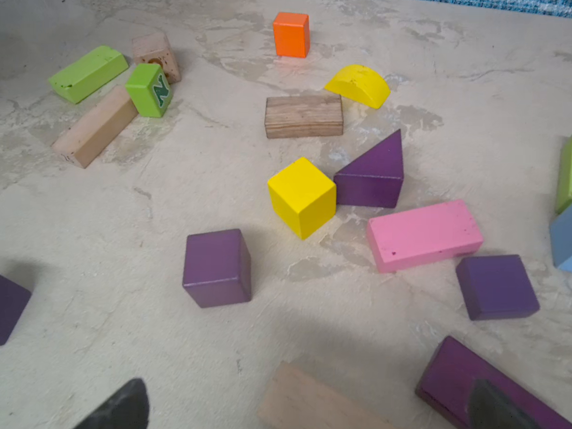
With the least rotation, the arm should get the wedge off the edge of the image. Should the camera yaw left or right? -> left
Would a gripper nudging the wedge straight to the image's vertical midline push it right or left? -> left
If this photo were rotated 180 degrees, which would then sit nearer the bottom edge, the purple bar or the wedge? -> the wedge
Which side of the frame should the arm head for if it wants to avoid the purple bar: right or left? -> left
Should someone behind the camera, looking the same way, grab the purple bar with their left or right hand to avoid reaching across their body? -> right
